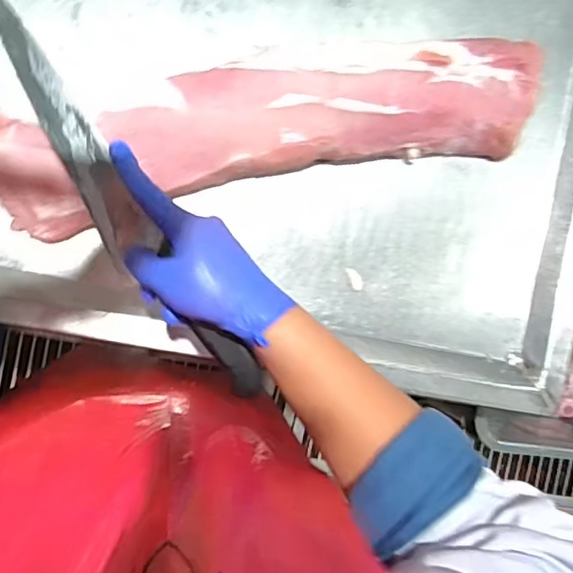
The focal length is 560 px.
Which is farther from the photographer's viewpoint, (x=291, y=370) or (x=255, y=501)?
(x=291, y=370)

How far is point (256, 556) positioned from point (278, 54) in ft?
1.431

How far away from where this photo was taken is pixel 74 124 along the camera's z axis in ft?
1.387

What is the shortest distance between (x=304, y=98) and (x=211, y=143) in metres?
0.095

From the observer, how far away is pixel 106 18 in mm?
527

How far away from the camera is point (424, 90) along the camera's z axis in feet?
1.780

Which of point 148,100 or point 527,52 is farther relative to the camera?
point 527,52

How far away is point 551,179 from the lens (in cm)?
61.6

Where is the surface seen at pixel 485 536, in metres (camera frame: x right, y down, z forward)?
(0.119, 0.150, 0.334)

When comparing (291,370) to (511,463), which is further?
(511,463)

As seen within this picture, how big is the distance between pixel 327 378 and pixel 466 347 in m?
0.277

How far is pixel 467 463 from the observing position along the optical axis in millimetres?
365

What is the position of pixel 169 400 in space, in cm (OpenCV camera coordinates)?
(-9.1, 8.9, 43.1)

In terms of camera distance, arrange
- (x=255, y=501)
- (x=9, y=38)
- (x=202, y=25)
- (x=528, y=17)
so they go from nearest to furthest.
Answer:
(x=255, y=501), (x=9, y=38), (x=202, y=25), (x=528, y=17)

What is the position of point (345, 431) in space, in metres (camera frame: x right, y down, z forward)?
(0.040, 0.100, 0.380)

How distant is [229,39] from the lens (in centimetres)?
53.7

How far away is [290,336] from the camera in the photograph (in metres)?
0.394

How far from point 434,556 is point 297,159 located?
359mm

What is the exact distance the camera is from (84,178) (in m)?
0.428

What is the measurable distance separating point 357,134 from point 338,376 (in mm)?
262

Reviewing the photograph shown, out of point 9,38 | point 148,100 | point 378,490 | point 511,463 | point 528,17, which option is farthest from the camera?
point 511,463

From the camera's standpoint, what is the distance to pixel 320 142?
21.13 inches

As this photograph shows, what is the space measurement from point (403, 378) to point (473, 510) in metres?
0.218
